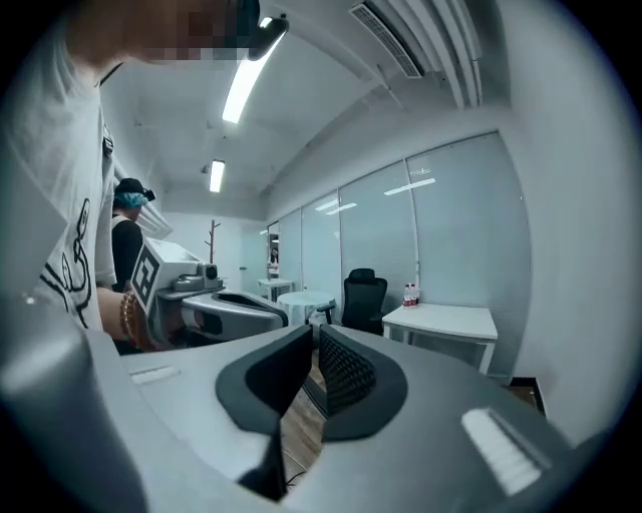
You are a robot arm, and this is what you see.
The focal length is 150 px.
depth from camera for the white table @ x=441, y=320 84.3 centimetres
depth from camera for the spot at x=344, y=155 202.1 centimetres
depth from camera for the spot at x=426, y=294 126.5 centimetres
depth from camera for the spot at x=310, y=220 269.3 centimetres
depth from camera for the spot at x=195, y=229 312.9 centimetres
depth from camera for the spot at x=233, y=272 365.6 centimetres
